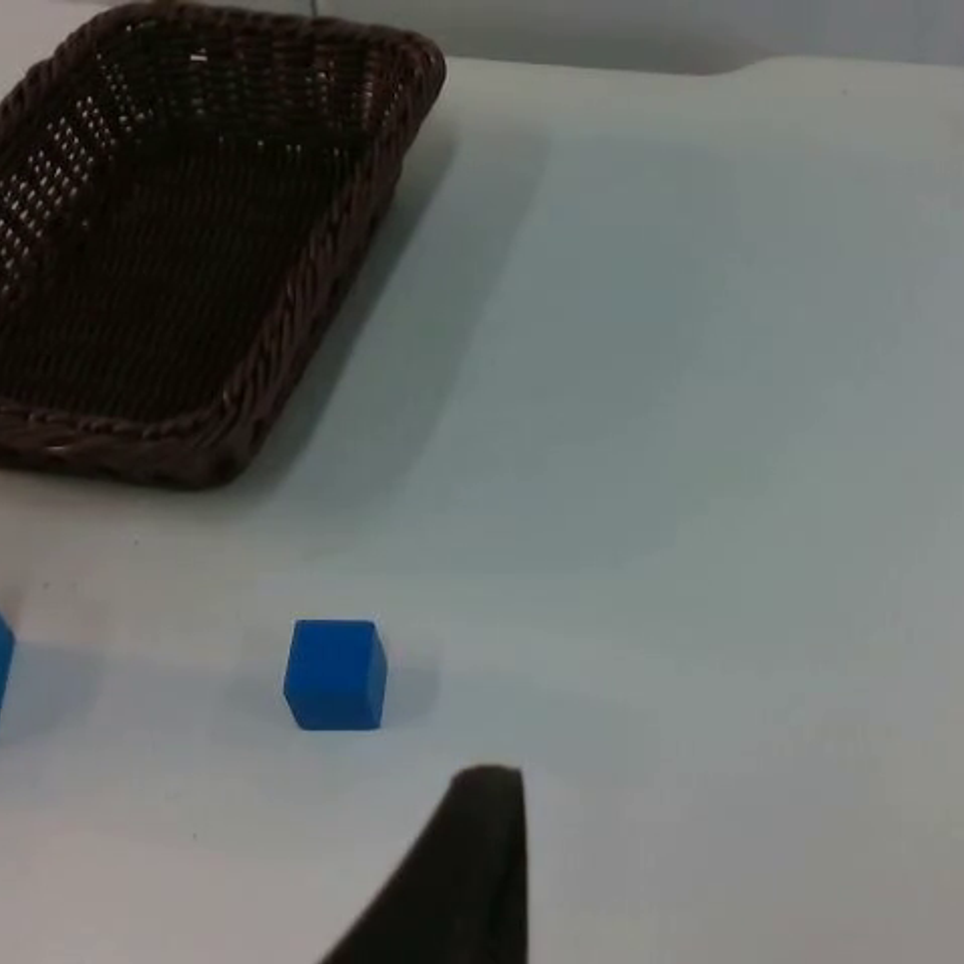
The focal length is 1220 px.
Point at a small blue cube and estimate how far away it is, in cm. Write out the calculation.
Position in the image: (335, 675)
Edges: (336, 620), (336, 729)
Size in the image = 729 - 620 = 109 px
Physical size ≈ 4.0 cm
Depth = focal length * physical size / size in the image = 1220 * 4.0 / 109 = 44.8 cm
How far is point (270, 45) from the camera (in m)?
0.634
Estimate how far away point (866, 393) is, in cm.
55.1
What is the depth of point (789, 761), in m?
0.439
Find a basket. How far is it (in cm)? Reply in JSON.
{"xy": [320, 282], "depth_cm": 51.1}
